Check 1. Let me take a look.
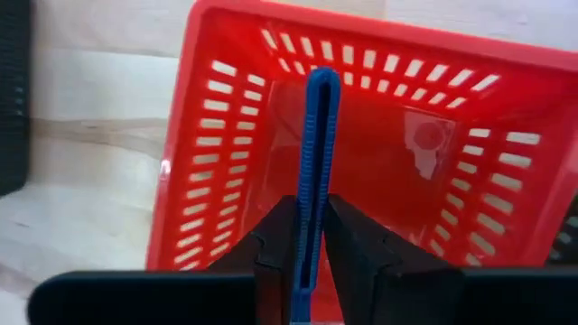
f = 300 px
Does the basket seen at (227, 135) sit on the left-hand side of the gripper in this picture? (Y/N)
Y
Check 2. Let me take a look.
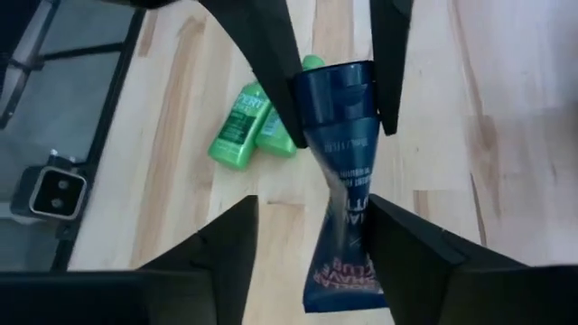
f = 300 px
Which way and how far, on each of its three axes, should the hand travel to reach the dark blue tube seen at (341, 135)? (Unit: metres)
Right: 0.007 metres / up: 0.030 metres / back: 0.005 metres
